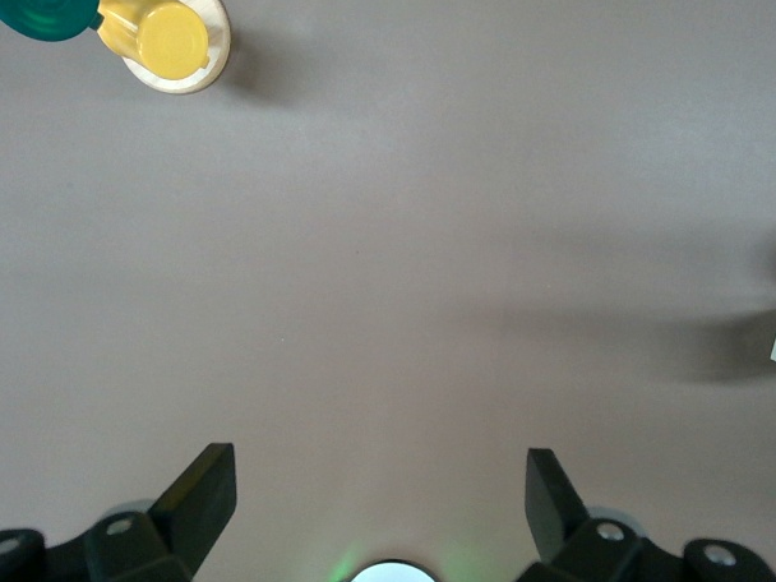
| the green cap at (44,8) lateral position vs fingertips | Left: 22.2 centimeters. |
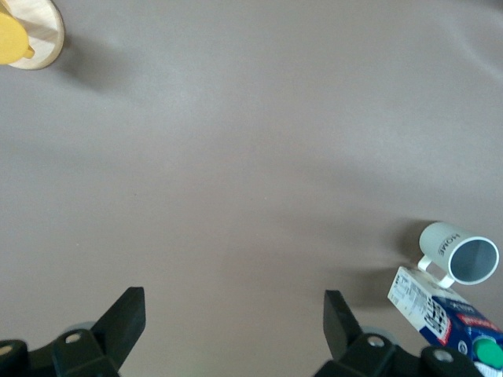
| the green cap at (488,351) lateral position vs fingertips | Right: 32.6 centimeters. |
